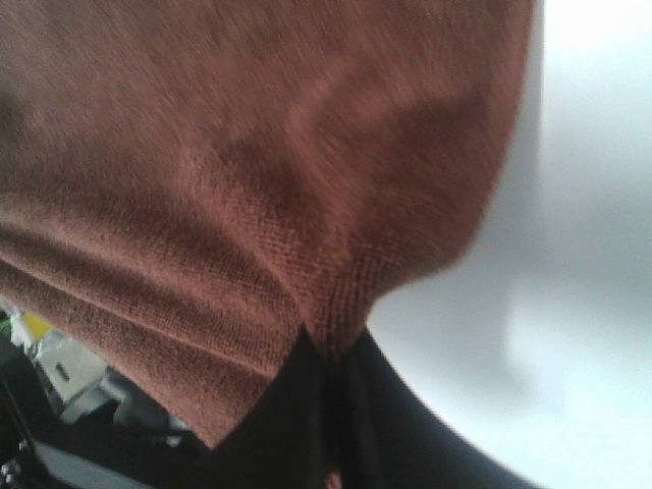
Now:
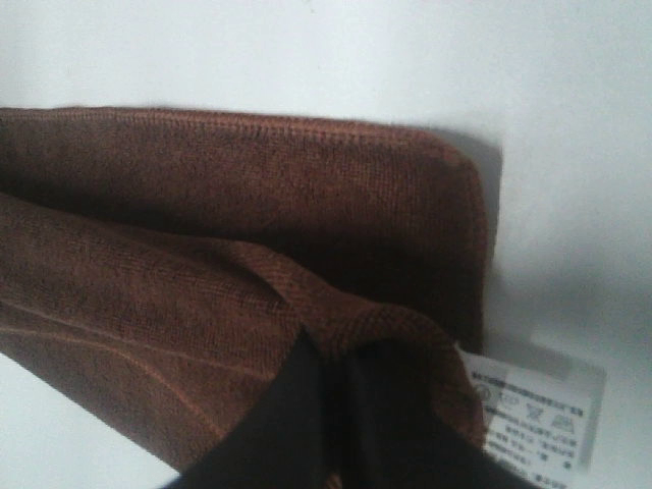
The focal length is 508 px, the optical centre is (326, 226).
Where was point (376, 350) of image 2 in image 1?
on the gripper
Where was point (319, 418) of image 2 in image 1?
on the gripper
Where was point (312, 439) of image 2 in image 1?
on the gripper
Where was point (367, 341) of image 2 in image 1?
on the gripper
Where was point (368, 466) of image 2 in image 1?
on the gripper
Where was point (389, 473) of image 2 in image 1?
on the gripper
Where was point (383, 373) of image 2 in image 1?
on the gripper
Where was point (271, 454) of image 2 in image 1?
on the gripper
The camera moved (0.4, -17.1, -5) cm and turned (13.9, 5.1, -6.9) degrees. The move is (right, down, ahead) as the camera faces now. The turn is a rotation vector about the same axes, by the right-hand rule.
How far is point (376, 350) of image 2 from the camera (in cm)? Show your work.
Same point in image 1: it moves with the camera, so can't triangulate
Depth by eye ~ 9.9 cm
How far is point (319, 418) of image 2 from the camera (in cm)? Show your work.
Same point in image 1: it moves with the camera, so can't triangulate
Depth by eye ~ 7.9 cm
